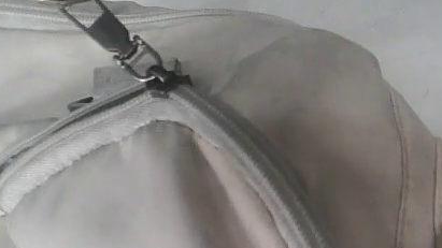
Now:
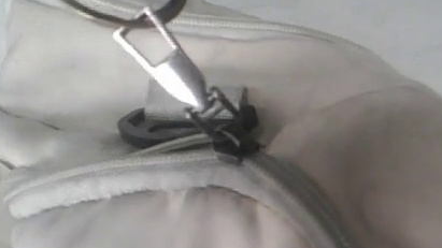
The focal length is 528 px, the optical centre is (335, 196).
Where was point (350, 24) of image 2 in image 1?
[295, 18]
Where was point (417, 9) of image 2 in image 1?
out of view
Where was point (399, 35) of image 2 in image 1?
[340, 20]
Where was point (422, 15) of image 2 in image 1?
out of view
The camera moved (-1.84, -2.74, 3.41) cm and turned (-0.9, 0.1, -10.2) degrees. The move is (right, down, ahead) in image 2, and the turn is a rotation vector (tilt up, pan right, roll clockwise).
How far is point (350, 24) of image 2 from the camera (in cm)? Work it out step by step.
Match in image 1: (295, 18)
Lens distortion: small
With the camera's turn undone = (295, 18) rotated by (0.9, -0.1, 10.2) degrees = (327, 4)
Shift in x = 327 - 350 = -23 px
Pixels from centre = 327 - 335 = -8 px
Depth = (focal length * move right - pixels from centre * move ahead) / shift = (528 * (-1.84) - (-8) * 3.41) / (-23) = (-971.52 - (-27.28)) / (-23) = -944.24 / (-23) = 41.1 cm
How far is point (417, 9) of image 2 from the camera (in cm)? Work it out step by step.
Match in image 1: out of view, so can't triangulate
Depth ~ 40.6 cm
